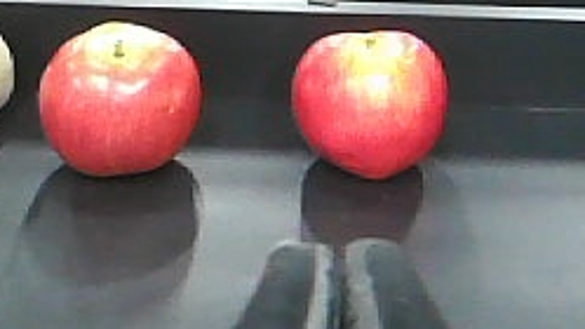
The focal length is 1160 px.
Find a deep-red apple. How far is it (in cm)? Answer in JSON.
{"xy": [370, 88], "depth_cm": 69.9}
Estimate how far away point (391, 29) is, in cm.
81.4
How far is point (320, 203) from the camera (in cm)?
70.3
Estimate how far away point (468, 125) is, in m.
0.812
